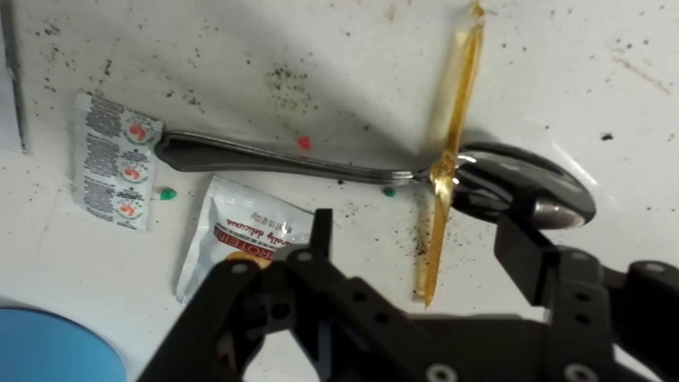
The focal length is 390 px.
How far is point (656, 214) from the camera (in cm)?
18.4
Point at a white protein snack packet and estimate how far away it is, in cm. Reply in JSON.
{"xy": [250, 223], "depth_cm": 20.2}
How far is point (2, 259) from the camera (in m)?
0.251
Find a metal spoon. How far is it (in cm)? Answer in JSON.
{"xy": [531, 174], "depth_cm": 15.7}
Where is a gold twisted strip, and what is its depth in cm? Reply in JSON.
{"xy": [443, 183], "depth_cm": 17.4}
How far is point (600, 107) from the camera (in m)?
0.156
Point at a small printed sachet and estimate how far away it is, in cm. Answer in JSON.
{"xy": [117, 161], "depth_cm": 19.0}
